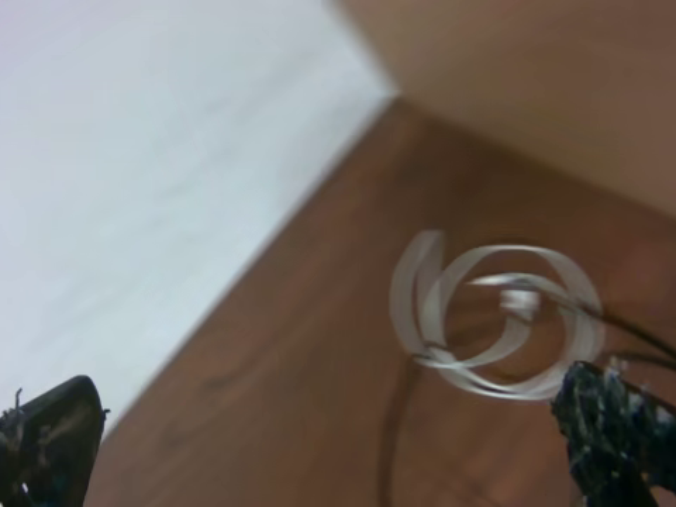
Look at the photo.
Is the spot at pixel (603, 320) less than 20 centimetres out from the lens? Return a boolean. False
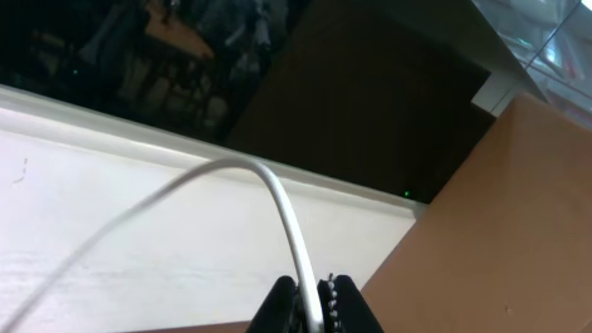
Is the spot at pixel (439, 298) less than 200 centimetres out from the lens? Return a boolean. True
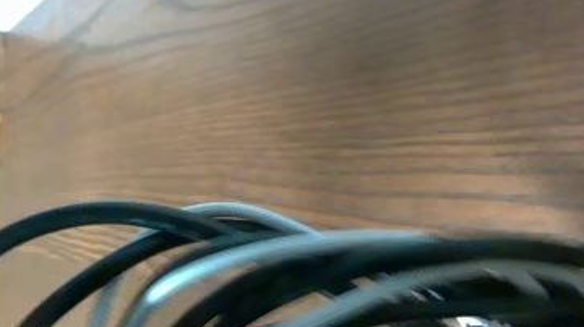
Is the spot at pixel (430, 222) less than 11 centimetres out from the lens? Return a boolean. False
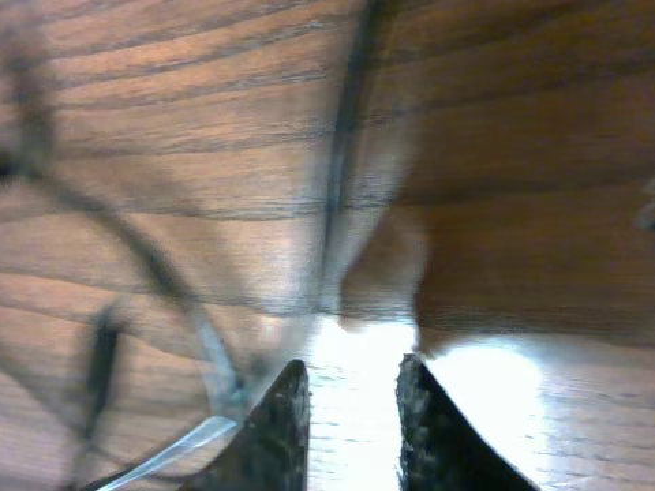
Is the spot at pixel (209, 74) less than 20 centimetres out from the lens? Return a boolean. True
